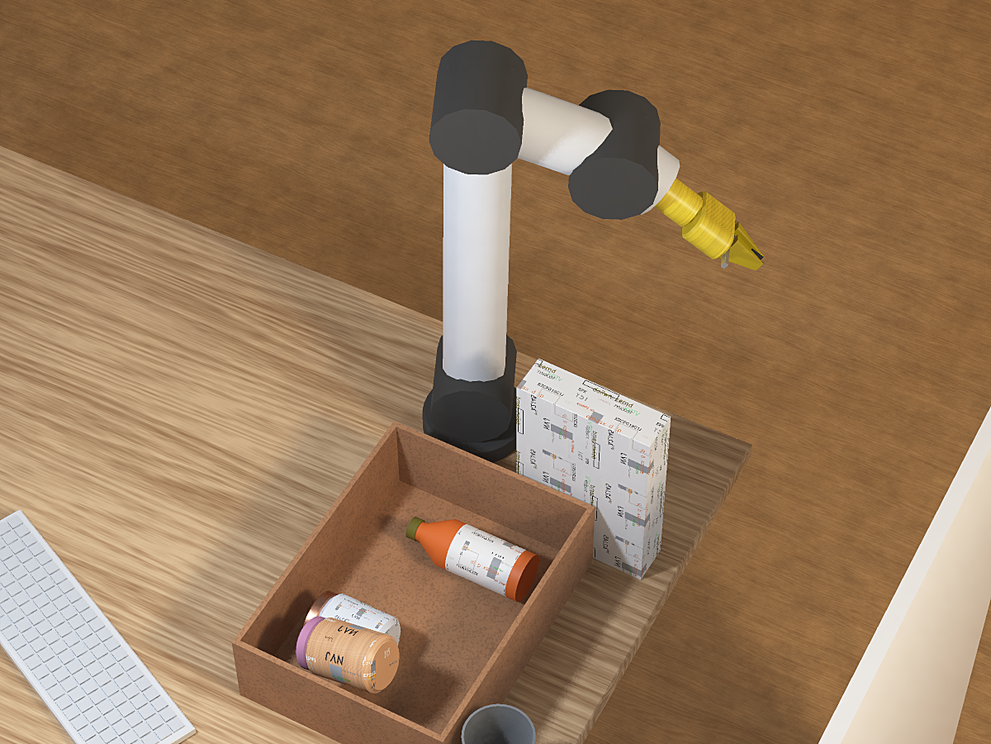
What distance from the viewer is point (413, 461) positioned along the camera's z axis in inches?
128.91

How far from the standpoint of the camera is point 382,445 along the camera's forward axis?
3217 mm

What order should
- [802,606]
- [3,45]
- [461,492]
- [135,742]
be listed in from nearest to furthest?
[135,742] → [461,492] → [802,606] → [3,45]

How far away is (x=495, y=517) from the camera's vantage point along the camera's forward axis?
3271 millimetres

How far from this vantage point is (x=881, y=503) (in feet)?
14.709

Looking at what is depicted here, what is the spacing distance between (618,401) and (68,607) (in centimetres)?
77.1

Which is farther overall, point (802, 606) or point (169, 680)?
point (802, 606)

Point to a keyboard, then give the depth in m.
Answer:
(76, 650), 3.134 m

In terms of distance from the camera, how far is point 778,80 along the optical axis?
5.207 m

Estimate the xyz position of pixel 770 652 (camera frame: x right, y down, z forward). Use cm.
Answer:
(48.3, 49.2, 427.5)

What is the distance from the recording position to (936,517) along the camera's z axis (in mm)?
2651

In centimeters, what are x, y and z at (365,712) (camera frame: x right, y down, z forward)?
(-15.8, 41.4, 296.9)

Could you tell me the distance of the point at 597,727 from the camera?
13.710 feet

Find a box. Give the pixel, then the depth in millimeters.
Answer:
(597,459), 3079 millimeters

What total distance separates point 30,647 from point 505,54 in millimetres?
982

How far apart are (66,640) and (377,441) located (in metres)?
0.516

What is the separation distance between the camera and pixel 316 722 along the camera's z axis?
3.056 metres

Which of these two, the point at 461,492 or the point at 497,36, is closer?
the point at 461,492

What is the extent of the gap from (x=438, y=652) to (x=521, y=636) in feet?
0.451
